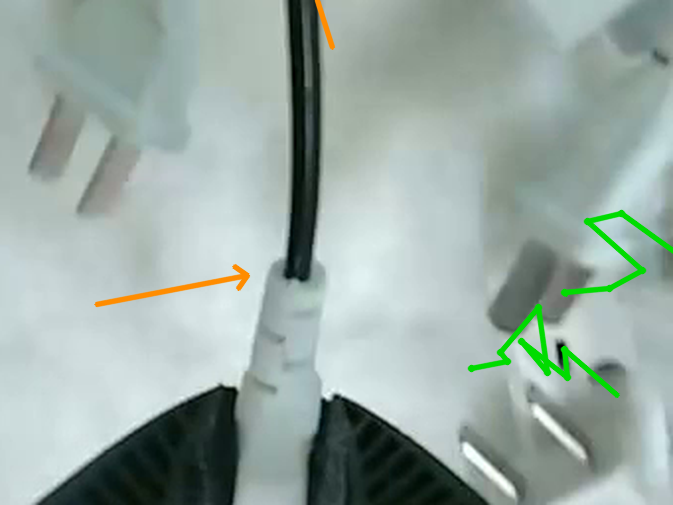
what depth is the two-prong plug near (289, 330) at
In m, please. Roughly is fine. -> 0.12 m, roughly.
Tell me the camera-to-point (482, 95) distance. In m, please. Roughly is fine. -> Around 0.13 m.
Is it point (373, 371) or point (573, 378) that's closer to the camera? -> Point (573, 378) sits closer.
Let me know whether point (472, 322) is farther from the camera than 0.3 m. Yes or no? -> no
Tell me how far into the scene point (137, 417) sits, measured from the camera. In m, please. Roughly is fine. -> Roughly 0.17 m.
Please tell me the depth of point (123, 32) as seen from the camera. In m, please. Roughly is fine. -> The depth is 0.13 m.
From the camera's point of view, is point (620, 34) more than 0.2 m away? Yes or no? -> no
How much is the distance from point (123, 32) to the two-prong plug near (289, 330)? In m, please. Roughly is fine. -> It comes to 0.05 m.
